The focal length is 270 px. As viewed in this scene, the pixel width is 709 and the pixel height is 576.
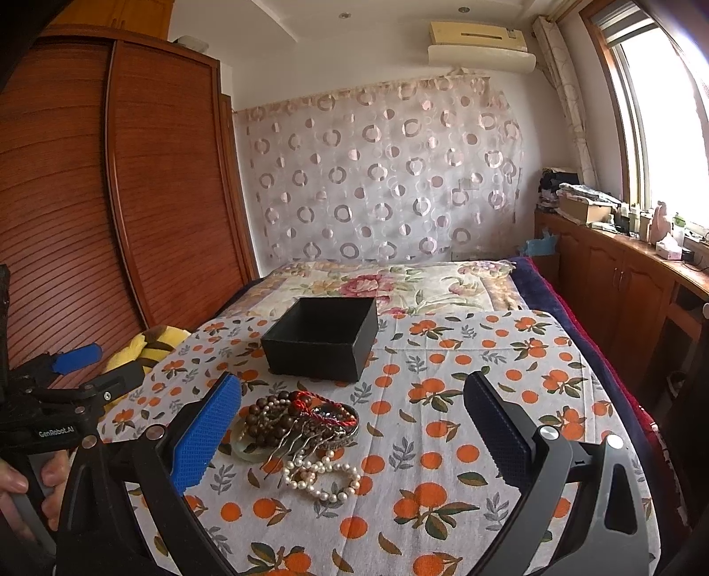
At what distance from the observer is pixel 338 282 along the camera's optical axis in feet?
4.643

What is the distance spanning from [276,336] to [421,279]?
102.5 cm

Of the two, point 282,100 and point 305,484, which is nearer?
point 305,484

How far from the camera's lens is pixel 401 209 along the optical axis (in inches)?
82.27

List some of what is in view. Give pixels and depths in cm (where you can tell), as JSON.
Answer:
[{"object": "orange-print cloth", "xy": [443, 461], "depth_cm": 20.4}, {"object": "open black box", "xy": [324, 337]}, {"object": "metal hair comb", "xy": [293, 438], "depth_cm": 24.3}, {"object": "pearl strand", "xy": [324, 478]}, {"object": "red cord bracelet", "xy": [328, 408]}]

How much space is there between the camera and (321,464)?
21.7 centimetres

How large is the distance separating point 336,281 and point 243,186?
153.8cm

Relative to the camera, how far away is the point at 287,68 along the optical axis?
1725 millimetres

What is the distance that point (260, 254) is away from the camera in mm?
2476

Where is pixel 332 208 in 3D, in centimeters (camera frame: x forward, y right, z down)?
(219.1, -17.2, -75.2)

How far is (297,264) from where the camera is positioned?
1655 mm

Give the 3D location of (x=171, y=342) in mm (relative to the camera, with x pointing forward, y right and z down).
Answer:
(613, -491, 118)

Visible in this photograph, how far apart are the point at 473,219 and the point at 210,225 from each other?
1867 mm

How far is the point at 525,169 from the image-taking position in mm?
1698

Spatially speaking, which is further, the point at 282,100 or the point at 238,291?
the point at 282,100

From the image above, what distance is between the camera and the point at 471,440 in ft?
0.716

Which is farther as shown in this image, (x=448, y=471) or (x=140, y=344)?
(x=140, y=344)

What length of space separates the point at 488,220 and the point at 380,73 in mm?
1507
